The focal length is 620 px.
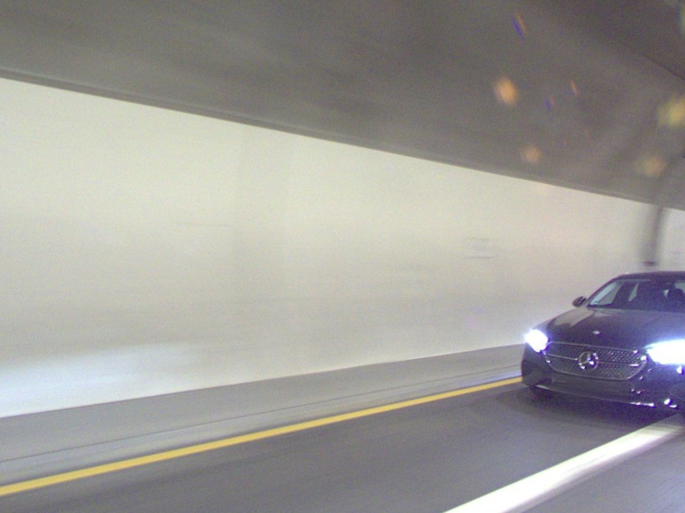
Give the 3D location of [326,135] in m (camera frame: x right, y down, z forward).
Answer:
(-0.23, -1.54, 8.18)

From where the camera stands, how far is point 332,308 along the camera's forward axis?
838 centimetres

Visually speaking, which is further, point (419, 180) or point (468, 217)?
point (468, 217)

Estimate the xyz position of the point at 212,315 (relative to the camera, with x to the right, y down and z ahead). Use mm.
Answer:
(-1513, 663, 7019)

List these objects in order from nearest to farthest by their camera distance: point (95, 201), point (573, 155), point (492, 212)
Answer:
point (95, 201)
point (492, 212)
point (573, 155)

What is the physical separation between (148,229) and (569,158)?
915 cm

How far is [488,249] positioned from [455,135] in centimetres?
234

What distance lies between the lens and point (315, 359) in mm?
7906

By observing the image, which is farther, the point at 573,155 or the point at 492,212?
the point at 573,155

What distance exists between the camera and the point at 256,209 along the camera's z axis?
761 centimetres

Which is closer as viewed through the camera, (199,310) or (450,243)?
(199,310)

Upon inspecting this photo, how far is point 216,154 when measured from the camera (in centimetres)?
713

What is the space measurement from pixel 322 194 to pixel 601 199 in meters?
8.27

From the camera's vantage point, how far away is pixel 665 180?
16.2m

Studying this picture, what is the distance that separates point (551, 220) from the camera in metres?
12.9

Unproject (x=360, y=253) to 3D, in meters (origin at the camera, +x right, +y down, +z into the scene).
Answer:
(0.24, -0.03, 8.90)

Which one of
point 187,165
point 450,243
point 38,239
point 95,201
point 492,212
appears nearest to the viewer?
point 38,239

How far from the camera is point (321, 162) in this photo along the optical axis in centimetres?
828

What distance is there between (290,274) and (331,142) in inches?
70.6

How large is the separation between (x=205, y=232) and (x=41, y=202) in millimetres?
1879

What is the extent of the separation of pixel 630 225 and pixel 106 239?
13.2 m

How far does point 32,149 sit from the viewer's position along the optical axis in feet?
18.6

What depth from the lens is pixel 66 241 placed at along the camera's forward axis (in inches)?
233
